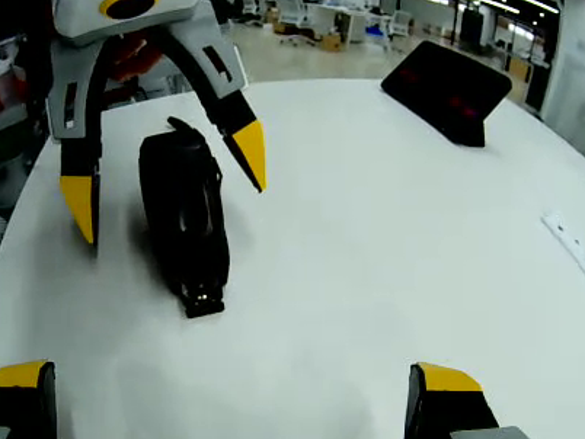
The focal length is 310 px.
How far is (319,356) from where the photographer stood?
6.62 inches

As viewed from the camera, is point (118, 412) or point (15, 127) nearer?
point (118, 412)

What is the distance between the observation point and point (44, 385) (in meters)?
0.066

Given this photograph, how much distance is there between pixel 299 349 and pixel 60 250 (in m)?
0.204

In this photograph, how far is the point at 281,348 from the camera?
0.170 meters

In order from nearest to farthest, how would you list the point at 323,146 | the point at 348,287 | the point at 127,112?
the point at 348,287, the point at 323,146, the point at 127,112

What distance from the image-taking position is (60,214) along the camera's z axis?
0.766 feet

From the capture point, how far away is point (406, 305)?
0.651 ft

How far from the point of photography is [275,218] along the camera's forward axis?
0.823 feet

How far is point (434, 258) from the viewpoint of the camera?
23.2 centimetres

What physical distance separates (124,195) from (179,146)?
5.47 inches

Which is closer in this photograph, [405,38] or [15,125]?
[15,125]

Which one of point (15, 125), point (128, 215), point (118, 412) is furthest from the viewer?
point (15, 125)

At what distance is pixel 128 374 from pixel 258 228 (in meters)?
0.143

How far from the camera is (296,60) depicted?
10.394ft

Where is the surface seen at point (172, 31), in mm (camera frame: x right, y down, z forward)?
(-65, -111, 146)

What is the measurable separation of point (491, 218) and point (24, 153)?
1499 millimetres

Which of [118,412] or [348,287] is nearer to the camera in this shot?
[118,412]

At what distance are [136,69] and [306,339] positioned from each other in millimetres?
211

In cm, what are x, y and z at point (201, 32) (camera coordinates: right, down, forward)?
(-5.0, -11.3, 15.5)

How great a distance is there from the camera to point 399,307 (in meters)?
0.197

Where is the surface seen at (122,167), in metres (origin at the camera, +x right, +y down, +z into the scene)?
(-0.183, -0.057, 0.296)

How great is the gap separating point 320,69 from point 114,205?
319.9cm
